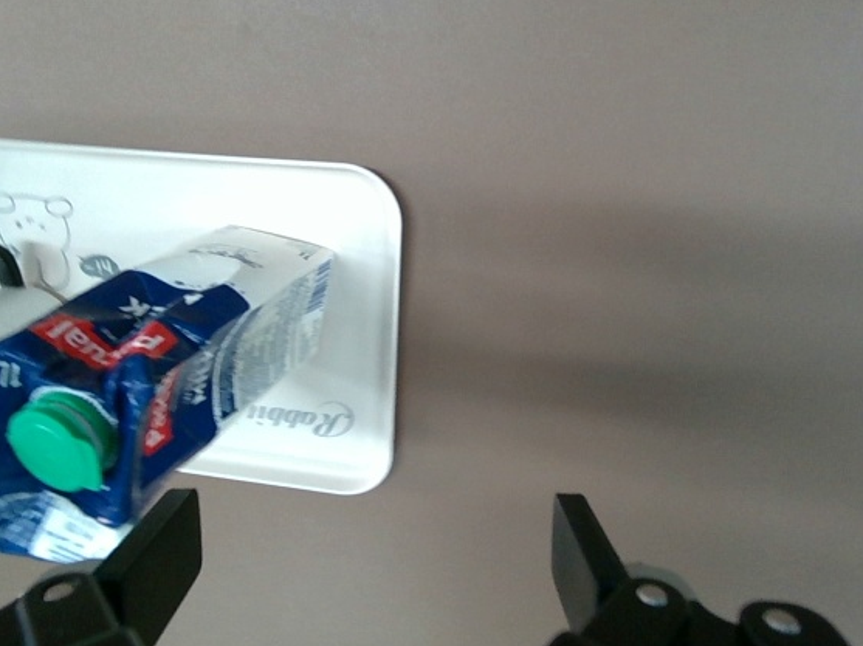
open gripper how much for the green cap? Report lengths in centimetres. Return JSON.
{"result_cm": 3}
